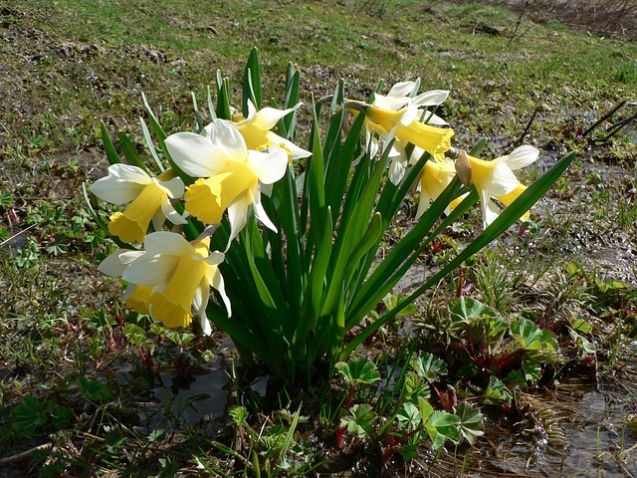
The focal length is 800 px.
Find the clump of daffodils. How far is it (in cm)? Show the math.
Pixel: (253, 173)
Opposite edges: (102, 265), (535, 149)
Apparent span = sqrt((535 - 102)^2 + (265 - 149)^2) = 448 px
Physical span ≈ 31.9 cm
Depth = focal length * physical span / apparent span = 800 * 31.9 / 448 = 57.0 cm
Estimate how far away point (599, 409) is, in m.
0.75
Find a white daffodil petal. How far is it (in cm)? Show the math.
Pixel: (195, 154)
Opposite edges: (166, 139), (222, 167)
Apparent span = sqrt((222 - 166)^2 + (167 - 139)^2) = 63 px
Physical span ≈ 4.2 cm
Depth = focal length * physical span / apparent span = 800 * 4.2 / 63 = 53.3 cm
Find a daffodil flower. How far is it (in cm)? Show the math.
Pixel: (171, 277)
Opposite edges: (108, 256), (229, 300)
Apparent span = sqrt((229 - 108)^2 + (300 - 256)^2) = 129 px
Physical span ≈ 8.9 cm
Depth = focal length * physical span / apparent span = 800 * 8.9 / 129 = 55.2 cm
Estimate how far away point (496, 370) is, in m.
0.77
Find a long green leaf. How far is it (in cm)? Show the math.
Pixel: (475, 245)
Opposite edges: (341, 357), (574, 155)
Apparent span = sqrt((574 - 341)^2 + (357 - 155)^2) = 308 px
Physical span ≈ 23.8 cm
Depth = focal length * physical span / apparent span = 800 * 23.8 / 308 = 61.8 cm
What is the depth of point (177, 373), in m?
0.77
